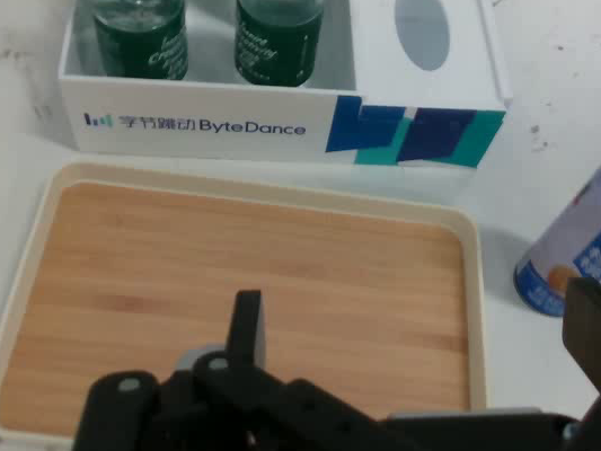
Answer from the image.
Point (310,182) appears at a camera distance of 20 inches.
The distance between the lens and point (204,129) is 19 inches.
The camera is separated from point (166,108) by 18 inches.
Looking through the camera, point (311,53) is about 19 inches away.
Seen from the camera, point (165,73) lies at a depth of 19 inches.
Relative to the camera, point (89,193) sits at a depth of 19 inches.
